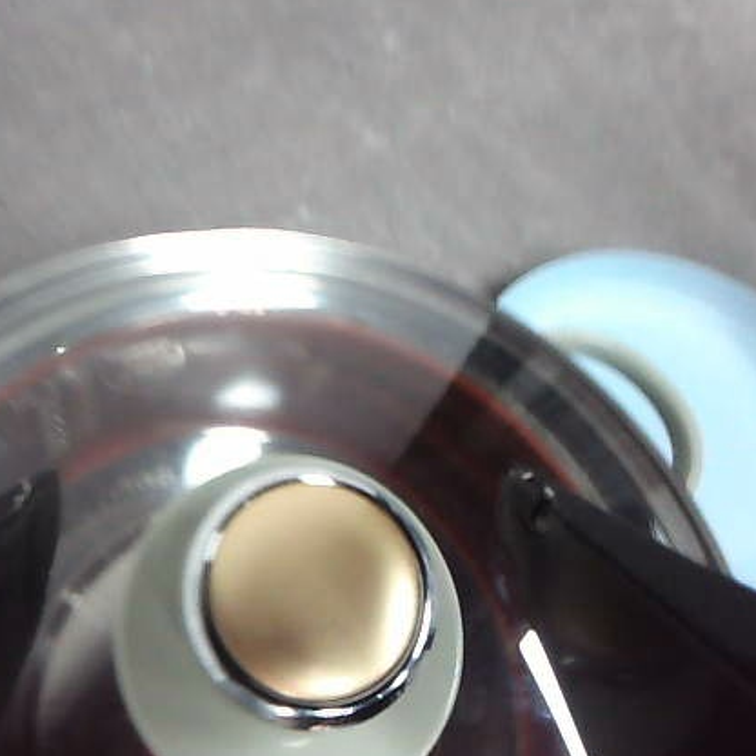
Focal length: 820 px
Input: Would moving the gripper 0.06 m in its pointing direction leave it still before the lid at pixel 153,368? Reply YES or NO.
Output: YES
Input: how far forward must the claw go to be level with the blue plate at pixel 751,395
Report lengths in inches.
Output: 10.6 in
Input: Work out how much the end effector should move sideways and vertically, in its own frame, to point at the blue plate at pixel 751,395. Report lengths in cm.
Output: right 23.8 cm and down 10.8 cm
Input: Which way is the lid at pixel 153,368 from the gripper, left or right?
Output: left
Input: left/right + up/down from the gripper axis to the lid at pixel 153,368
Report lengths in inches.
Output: left 1.7 in and down 1.5 in
